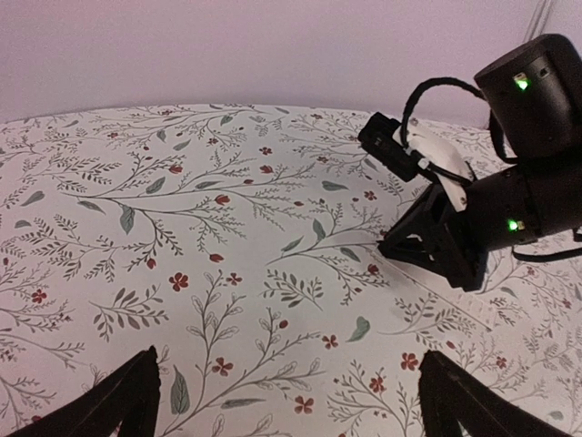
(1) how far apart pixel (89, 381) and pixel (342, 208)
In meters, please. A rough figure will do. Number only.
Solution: 0.29
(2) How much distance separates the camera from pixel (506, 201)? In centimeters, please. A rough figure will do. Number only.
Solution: 18
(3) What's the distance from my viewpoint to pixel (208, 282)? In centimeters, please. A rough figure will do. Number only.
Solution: 24
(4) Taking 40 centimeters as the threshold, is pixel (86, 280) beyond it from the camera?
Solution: No
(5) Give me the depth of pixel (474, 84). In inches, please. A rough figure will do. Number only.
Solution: 23
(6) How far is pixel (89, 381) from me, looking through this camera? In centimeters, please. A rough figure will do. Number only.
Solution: 16
